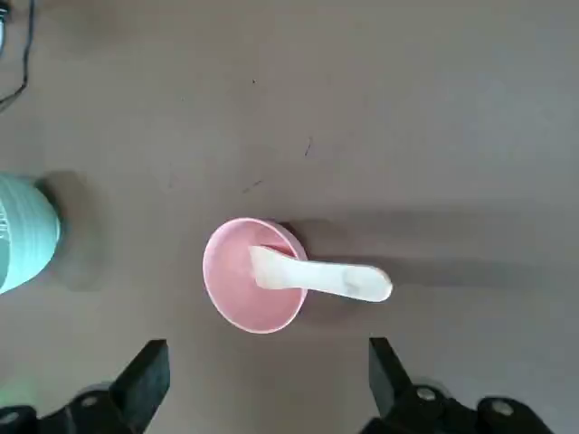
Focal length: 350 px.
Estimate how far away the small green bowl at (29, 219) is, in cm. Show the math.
Physical size ≈ 14.9 cm
Opposite edges: (30, 182), (30, 278)
Apparent size = 278 - 182 = 96 px
Distance = focal length * physical size / apparent size = 350 * 14.9 / 96 = 54.3 cm
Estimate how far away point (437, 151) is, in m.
0.31
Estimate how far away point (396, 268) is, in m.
0.34
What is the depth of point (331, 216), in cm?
36.7
